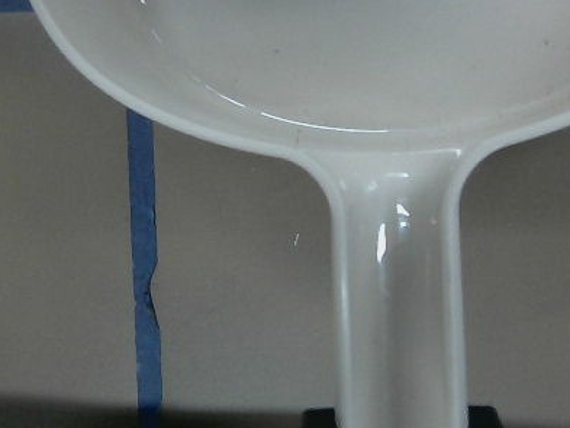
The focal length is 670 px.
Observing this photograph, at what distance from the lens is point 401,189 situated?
0.156 m

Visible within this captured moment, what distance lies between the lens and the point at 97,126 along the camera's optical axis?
26.3 cm

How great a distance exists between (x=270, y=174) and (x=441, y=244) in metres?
0.108

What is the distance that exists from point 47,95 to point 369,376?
0.178 metres

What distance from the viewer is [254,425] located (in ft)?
0.856

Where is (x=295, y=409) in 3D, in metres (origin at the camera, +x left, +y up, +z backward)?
(-0.004, -0.074, -0.257)

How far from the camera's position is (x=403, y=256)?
15.5cm

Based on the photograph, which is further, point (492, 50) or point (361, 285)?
point (492, 50)

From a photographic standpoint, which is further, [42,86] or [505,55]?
[42,86]

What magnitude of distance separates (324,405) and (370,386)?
0.111m

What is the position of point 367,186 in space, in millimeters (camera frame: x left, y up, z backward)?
(-20, 7, -159)

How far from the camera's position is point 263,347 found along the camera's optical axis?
25.7 centimetres

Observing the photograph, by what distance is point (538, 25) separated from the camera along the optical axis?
212 millimetres

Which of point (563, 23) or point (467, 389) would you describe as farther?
point (467, 389)

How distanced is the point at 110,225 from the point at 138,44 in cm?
7.3

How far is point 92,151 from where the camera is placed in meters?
0.264

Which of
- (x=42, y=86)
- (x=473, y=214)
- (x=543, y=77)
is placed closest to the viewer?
(x=543, y=77)

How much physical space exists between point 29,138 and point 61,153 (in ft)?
0.046

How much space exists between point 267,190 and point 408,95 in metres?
0.064

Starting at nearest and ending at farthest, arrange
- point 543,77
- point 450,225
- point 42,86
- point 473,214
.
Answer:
1. point 450,225
2. point 543,77
3. point 473,214
4. point 42,86

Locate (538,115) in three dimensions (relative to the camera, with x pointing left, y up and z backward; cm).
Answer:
(-6.7, 2.6, -17.3)

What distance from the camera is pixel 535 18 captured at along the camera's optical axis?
213 mm

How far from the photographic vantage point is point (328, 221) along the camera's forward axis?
24.7 cm
